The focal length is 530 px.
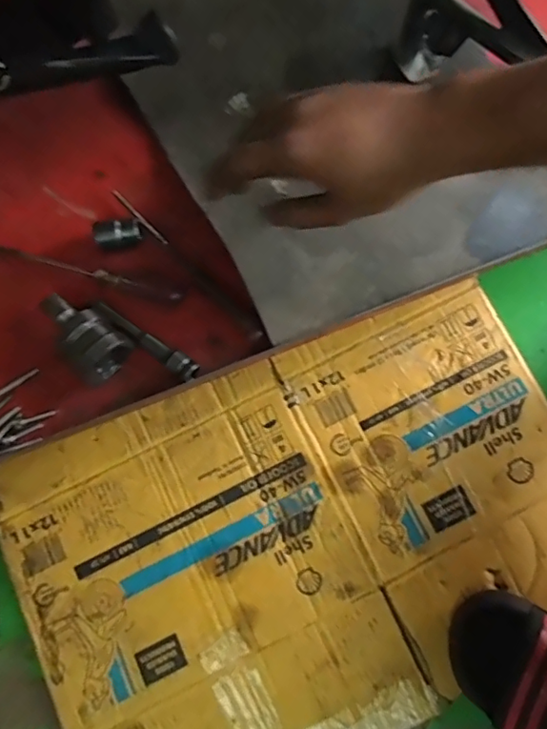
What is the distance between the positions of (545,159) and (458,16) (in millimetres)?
253

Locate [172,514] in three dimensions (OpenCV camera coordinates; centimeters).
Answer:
(-10.8, 16.1, 59.4)

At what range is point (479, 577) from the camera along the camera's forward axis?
555 millimetres

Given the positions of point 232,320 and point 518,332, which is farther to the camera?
point 518,332

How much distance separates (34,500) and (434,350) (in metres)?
0.473

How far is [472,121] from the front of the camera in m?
0.282

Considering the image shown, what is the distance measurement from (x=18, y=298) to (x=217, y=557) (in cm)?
33.0

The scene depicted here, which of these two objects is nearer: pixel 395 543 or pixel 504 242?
pixel 504 242

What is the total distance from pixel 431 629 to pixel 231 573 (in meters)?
0.216

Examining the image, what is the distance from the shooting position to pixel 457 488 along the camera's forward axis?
22.37 inches

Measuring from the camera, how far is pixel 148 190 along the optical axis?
0.520m

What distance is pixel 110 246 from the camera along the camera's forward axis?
1.596 ft

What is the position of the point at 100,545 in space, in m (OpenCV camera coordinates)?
(-0.184, 0.193, 0.595)

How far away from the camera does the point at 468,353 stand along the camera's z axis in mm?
589

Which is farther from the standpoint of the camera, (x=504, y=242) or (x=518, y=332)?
(x=518, y=332)

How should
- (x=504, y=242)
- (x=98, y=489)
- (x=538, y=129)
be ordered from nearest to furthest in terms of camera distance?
(x=538, y=129) < (x=504, y=242) < (x=98, y=489)

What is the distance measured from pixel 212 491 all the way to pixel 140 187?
0.326 m

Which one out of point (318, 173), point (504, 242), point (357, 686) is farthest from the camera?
point (357, 686)

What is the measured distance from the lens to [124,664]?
1.873 feet

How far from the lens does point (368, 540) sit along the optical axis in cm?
56.9

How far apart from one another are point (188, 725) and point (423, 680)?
24.2 centimetres

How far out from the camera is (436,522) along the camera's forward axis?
566 millimetres

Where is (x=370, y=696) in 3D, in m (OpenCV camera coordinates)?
(0.098, 0.331, 0.543)
